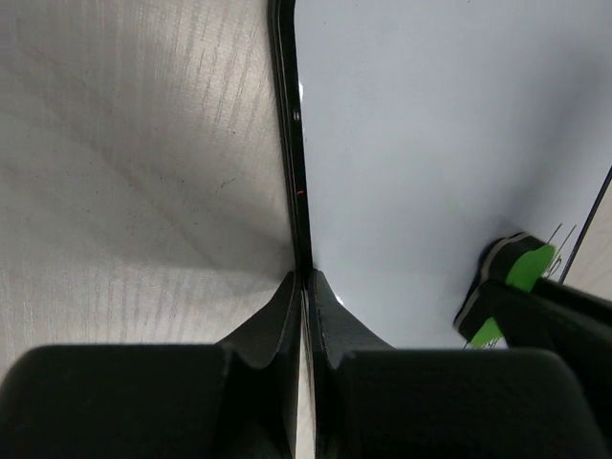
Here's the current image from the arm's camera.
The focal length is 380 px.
measured depth of the spot at (297, 120) - 11 cm
measured depth of the spot at (210, 259) - 12 cm
far object the spot at (479, 289) vs the spot at (478, 35) - the spot at (479, 289)
depth reading for the spot at (237, 153) - 11 cm
the spot at (405, 68) z distance from camera - 11 cm
the spot at (220, 76) distance to camera - 10 cm
estimated 3D distance, the spot at (220, 76) to the spot at (405, 68) - 6 cm
